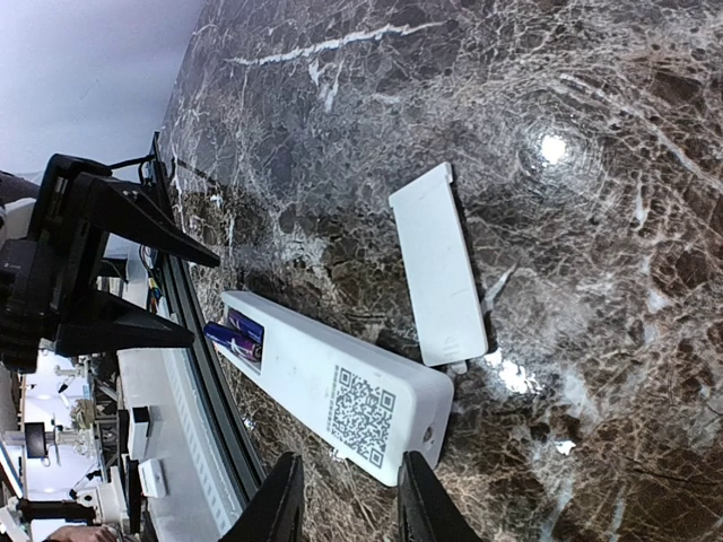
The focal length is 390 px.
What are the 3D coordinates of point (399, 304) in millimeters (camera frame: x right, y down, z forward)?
(17, 11, 135)

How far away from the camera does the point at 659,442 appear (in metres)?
0.065

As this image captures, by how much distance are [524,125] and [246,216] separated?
0.184 metres

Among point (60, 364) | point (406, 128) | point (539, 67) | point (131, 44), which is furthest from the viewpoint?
point (60, 364)

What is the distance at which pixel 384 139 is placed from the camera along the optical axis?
0.145 m

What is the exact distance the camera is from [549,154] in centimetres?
9.3

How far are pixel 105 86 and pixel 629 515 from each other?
0.745 m

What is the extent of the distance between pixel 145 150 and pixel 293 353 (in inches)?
25.00

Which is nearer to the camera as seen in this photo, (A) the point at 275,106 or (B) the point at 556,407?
(B) the point at 556,407

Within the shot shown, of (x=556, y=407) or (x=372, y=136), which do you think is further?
(x=372, y=136)

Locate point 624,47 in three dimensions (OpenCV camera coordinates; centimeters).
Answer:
(7.3, -6.0, 7.3)

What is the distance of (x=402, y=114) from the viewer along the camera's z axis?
138 millimetres

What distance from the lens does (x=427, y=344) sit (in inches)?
4.66

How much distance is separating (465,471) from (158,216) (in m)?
0.200

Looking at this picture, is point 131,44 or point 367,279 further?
point 131,44

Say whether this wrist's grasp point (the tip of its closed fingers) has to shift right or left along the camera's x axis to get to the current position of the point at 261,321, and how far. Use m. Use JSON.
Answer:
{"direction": "left", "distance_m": 0.040}

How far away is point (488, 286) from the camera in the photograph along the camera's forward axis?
0.107m

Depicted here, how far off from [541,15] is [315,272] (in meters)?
0.138

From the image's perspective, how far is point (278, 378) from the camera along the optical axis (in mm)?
153

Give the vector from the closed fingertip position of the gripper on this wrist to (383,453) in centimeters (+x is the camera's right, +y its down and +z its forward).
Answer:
(0.9, 0.1, 1.0)

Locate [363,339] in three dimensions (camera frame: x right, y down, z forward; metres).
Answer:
(0.005, 0.026, 0.148)

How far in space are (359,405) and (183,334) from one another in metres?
0.132

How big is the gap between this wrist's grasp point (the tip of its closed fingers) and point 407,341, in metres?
0.050

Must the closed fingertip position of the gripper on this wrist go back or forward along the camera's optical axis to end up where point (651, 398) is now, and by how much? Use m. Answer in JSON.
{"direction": "back", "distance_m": 0.025}

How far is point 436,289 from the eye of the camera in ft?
0.382

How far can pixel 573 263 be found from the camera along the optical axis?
8.8 cm

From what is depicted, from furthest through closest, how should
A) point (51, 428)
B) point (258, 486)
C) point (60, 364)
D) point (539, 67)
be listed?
point (60, 364) → point (51, 428) → point (258, 486) → point (539, 67)
